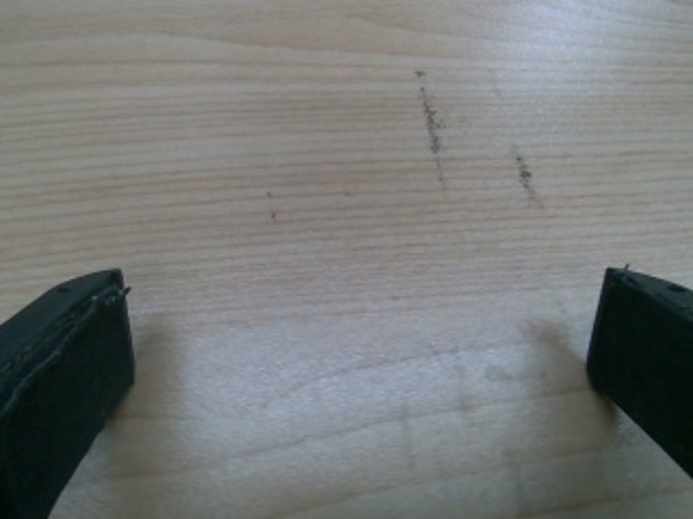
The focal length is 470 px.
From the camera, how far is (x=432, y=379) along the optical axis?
0.328 ft

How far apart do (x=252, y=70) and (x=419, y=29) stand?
2.13 inches

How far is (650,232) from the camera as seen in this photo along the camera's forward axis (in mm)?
119

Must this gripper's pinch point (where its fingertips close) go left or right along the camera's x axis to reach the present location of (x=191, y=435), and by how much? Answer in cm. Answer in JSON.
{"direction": "left", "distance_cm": 3.2}

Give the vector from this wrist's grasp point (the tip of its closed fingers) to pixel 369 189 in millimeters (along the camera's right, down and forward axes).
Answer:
(5, -25, 7)

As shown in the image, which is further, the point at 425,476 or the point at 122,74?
the point at 122,74

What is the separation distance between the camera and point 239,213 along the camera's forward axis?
0.379 ft

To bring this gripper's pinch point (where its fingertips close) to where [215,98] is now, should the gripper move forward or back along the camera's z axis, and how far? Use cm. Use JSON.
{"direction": "forward", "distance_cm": 1.8}

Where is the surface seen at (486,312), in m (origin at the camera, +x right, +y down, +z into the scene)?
(0.031, 0.012, 0.107)

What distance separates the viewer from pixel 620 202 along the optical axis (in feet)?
0.404

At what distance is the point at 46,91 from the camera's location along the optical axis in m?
0.130

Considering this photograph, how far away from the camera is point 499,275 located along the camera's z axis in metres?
0.112

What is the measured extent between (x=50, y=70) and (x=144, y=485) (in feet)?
0.401

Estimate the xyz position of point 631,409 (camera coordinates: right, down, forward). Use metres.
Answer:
(0.048, 0.025, 0.082)

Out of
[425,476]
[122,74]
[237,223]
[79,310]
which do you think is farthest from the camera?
[122,74]

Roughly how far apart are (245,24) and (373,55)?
42 mm

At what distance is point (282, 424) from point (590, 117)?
116mm

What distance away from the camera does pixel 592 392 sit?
0.329 feet

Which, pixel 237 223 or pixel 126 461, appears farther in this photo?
pixel 237 223

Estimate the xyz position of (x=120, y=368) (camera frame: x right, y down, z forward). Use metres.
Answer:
(-0.040, 0.019, 0.079)

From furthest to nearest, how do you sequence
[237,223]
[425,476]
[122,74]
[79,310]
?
1. [122,74]
2. [237,223]
3. [425,476]
4. [79,310]

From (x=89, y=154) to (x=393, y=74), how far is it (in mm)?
88

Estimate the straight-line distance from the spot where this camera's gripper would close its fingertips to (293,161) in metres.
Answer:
0.038

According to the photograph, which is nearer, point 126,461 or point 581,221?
point 126,461

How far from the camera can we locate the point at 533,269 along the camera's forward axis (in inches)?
4.46

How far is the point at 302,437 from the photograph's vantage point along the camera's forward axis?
0.093 meters
